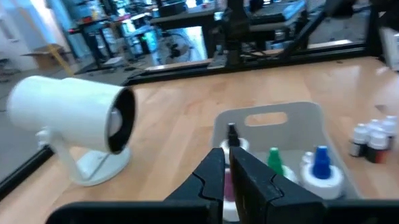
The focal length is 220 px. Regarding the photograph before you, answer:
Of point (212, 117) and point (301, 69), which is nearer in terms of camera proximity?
point (212, 117)

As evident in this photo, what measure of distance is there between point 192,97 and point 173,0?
2.811 ft

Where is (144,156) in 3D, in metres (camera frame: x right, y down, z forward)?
(-0.100, 0.081, 0.397)

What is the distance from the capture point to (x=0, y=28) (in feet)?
14.333

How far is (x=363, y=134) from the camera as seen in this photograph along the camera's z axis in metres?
0.273

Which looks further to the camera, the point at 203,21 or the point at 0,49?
the point at 0,49

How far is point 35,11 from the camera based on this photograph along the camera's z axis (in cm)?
431.0

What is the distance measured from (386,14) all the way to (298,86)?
12.10 inches

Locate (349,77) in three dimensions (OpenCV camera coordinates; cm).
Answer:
(34.5, -8.0, 49.2)

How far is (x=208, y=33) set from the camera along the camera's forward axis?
108.5 centimetres

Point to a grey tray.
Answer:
(277,118)

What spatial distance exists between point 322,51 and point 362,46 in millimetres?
98

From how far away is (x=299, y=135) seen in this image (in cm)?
31.6

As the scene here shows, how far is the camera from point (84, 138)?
1.000ft

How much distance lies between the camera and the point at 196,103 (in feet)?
1.776

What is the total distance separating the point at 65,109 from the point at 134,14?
4.758 m

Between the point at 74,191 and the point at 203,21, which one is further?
the point at 203,21

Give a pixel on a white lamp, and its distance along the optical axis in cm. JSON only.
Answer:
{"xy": [66, 122], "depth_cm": 29.8}

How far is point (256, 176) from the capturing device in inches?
2.88
